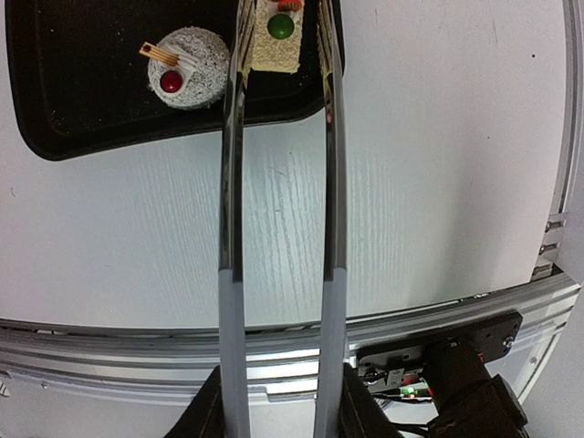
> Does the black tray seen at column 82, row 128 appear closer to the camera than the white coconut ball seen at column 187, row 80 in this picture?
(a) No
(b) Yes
a
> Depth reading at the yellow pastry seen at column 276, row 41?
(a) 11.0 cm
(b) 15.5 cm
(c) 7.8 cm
b
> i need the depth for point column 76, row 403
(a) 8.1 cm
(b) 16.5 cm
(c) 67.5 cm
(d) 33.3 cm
d
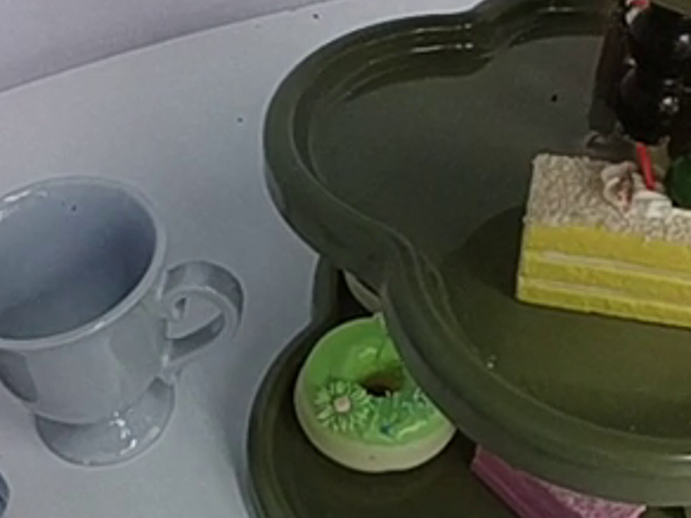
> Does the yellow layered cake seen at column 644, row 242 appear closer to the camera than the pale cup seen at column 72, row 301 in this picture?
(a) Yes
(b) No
a
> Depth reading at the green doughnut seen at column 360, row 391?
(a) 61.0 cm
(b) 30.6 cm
b
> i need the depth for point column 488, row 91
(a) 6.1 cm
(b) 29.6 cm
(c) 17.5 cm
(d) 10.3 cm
b
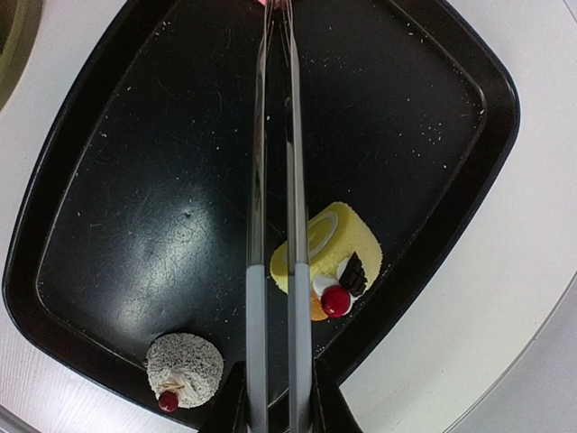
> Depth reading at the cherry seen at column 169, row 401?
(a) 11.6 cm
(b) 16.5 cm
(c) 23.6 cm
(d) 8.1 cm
b
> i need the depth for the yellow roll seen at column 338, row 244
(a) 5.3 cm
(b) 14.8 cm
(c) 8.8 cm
b
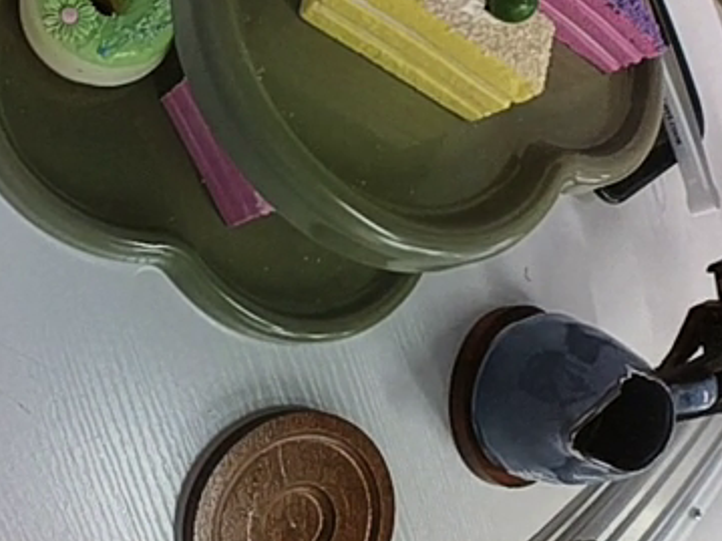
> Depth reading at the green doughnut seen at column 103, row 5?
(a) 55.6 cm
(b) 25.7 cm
b
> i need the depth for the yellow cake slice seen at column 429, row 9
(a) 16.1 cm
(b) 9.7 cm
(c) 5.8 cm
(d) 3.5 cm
a
